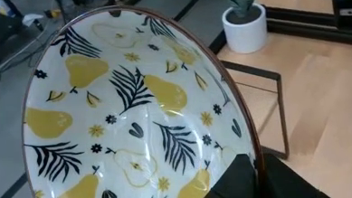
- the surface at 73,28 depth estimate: 14.7 centimetres
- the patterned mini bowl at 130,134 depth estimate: 16.1 centimetres
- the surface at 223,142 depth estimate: 12.7 centimetres
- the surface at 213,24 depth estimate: 243.9 centimetres
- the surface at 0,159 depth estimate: 191.1 centimetres
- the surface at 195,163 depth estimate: 14.1 centimetres
